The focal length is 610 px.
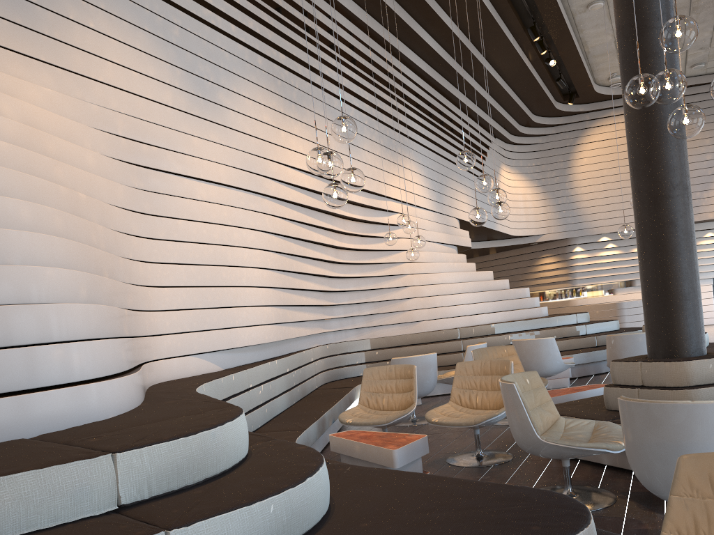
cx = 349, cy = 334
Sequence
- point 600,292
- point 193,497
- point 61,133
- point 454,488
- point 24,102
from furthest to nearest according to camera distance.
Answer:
point 600,292, point 61,133, point 24,102, point 454,488, point 193,497

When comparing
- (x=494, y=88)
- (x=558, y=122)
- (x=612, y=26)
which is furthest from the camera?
(x=558, y=122)

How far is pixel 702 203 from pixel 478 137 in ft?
20.2

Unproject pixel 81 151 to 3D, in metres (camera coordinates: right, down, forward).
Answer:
(-1.72, -1.17, 3.94)

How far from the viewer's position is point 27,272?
2.71 m

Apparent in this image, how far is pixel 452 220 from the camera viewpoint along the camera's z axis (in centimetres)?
1124

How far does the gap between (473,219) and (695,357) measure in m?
2.11

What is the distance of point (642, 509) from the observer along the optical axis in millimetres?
3417

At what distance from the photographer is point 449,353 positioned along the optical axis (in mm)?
9242

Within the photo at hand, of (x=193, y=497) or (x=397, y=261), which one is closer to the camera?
(x=193, y=497)

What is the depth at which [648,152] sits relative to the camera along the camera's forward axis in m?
4.24

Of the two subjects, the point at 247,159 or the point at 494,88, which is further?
the point at 494,88

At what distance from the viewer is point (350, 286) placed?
858cm

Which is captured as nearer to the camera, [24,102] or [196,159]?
[24,102]

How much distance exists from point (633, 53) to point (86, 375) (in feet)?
13.4

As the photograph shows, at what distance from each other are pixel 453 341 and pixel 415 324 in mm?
623

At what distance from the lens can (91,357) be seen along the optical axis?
273 cm

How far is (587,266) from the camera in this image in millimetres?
16441

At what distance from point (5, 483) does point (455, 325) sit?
8.32 meters

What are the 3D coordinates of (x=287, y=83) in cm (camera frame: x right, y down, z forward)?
(-66, -266, 653)

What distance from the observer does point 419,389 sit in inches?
262

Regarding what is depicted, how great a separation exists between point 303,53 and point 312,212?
1.75 metres

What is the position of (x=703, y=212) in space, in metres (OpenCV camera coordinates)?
(8.69, -3.00, 15.11)
